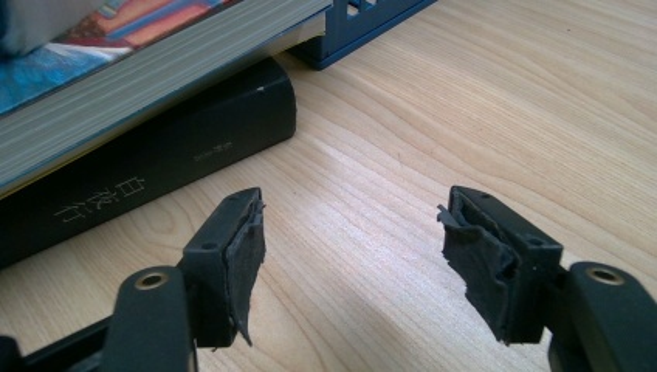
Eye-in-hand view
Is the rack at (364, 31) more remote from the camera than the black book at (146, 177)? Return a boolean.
true
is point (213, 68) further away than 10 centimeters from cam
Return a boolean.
true
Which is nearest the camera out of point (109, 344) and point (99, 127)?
point (109, 344)
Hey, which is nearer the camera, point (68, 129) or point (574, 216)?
point (68, 129)
